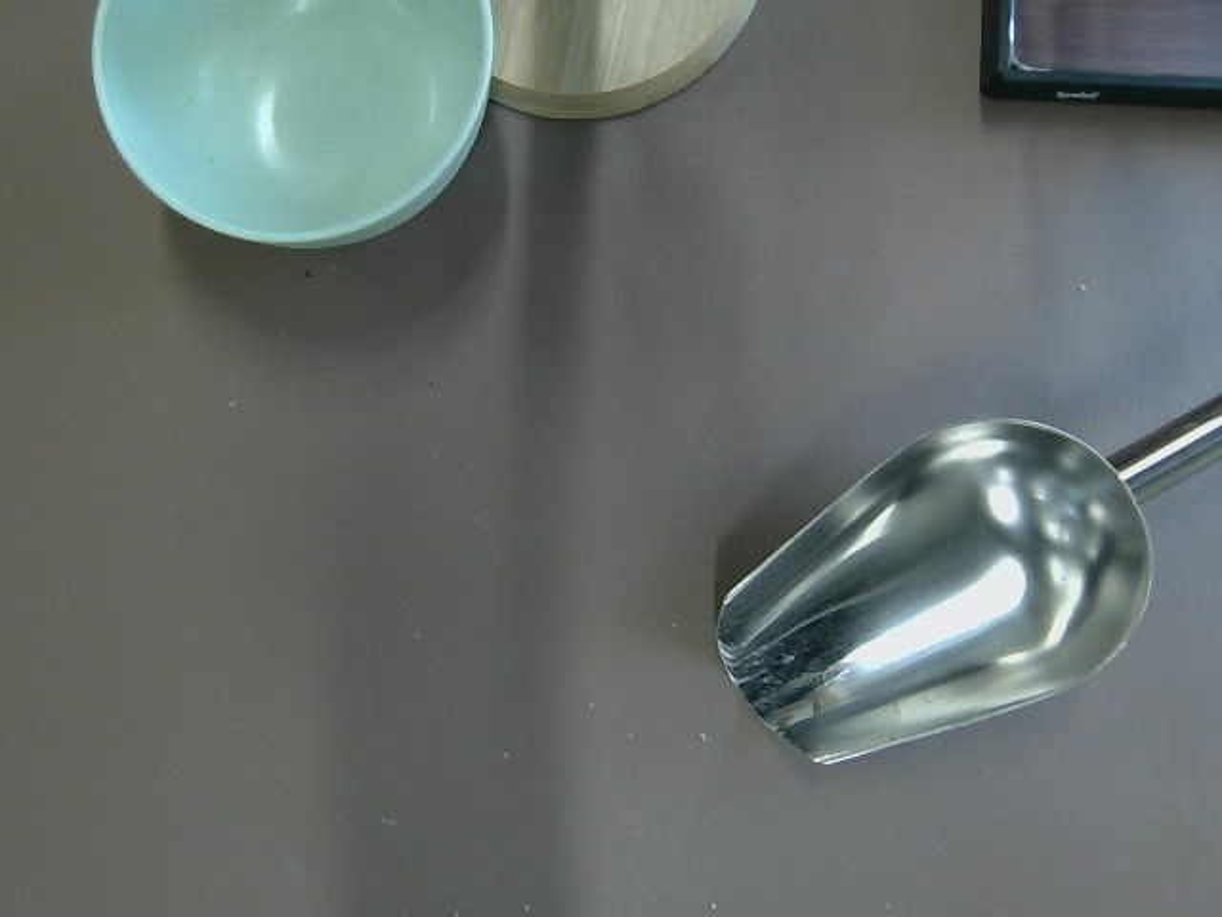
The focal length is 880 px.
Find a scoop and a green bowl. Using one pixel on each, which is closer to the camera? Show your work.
Scoop: pixel (946, 583), depth ≈ 30.3 cm
Green bowl: pixel (289, 115), depth ≈ 34.2 cm
Depths: 30.3 < 34.2
Answer: scoop
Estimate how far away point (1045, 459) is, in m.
0.293
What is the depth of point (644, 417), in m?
0.340
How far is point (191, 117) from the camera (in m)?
0.324
